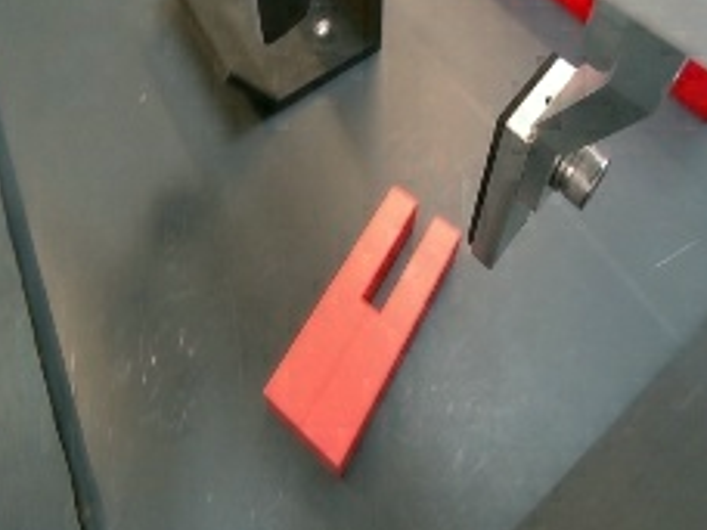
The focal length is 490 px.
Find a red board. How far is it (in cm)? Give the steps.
Location: (336, 370)
Opposite edges: (320, 302), (403, 351)
Size in pixels = √((403 − 320)² + (351 − 302)²) = 96 px
Physical size ≈ 4.0 cm
Depth = focal length × physical size / size in pixels = 490 × 4.0 / 96 = 20.4 cm
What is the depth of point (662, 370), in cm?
21.9
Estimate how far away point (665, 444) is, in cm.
18.0
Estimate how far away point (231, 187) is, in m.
0.266
